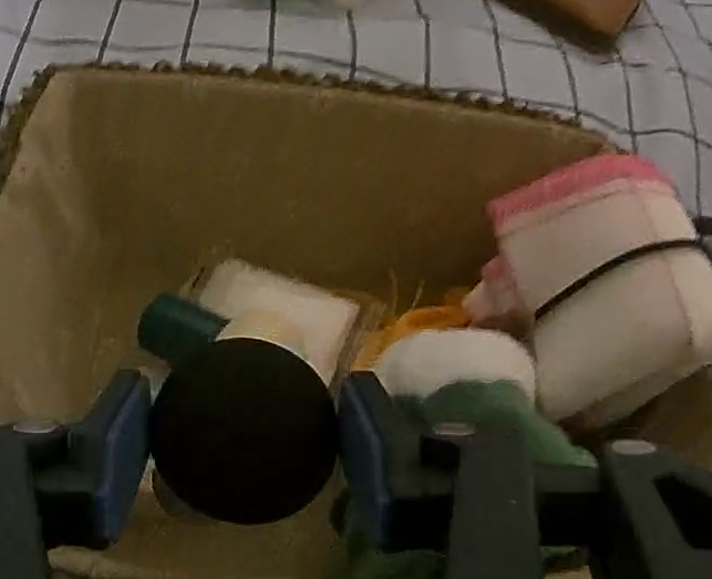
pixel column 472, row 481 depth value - 93 millimeters.
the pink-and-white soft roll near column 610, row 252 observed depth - 248 millimeters.
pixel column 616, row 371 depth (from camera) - 241 millimeters.
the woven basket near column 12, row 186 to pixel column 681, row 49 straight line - 331 millimeters.
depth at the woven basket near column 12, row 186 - 230 millimeters.
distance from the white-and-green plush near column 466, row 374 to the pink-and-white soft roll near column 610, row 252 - 65 millimeters.
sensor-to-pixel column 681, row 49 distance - 393 millimeters.
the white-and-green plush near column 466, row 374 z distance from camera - 220 millimeters.
